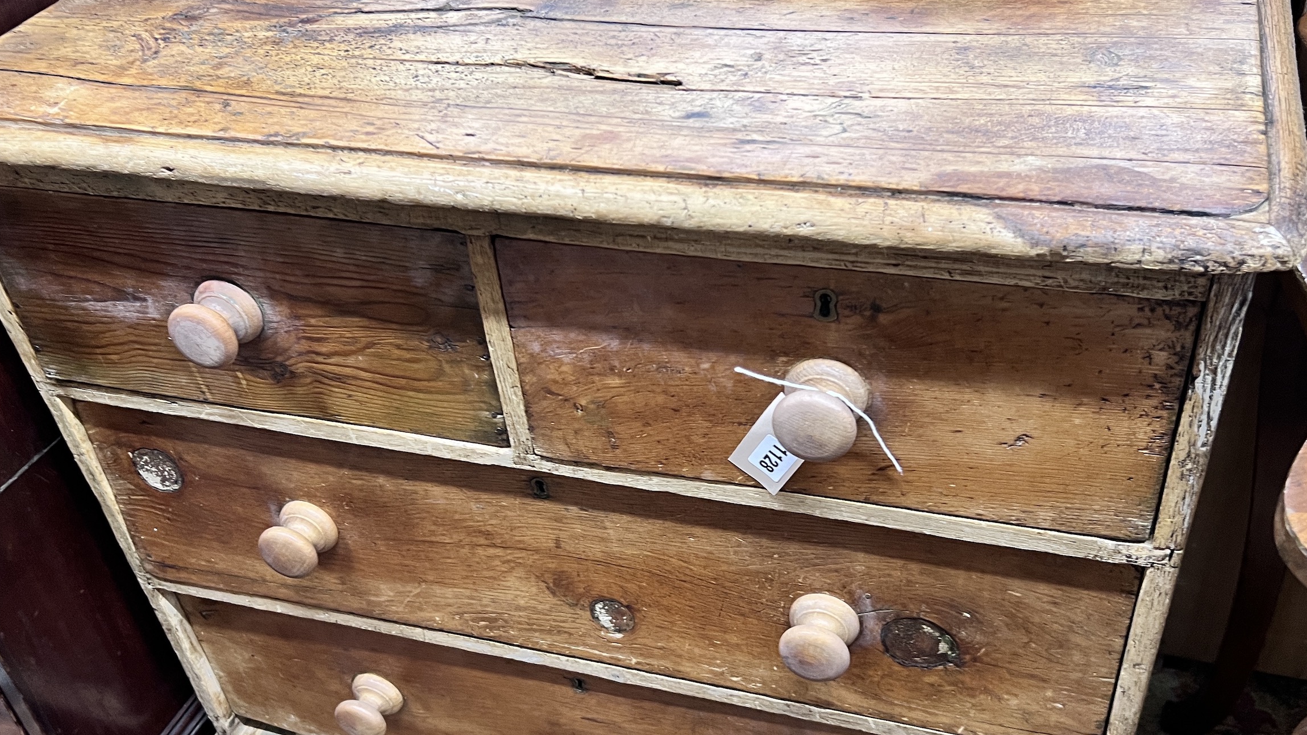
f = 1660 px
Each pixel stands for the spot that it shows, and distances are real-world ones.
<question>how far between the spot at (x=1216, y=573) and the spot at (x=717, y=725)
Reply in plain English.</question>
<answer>The segment joining the spot at (x=1216, y=573) and the spot at (x=717, y=725) has a length of 2 ft.</answer>
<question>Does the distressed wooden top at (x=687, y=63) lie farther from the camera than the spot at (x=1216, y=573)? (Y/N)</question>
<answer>N.</answer>
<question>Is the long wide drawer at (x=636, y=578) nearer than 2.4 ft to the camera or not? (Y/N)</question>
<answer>N.</answer>
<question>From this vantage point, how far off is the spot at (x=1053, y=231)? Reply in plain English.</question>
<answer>By my estimate, the spot at (x=1053, y=231) is 3 ft from the camera.</answer>
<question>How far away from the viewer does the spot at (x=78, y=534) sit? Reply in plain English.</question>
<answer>Relative to the camera, the spot at (x=78, y=534) sits at a depth of 5 ft.</answer>
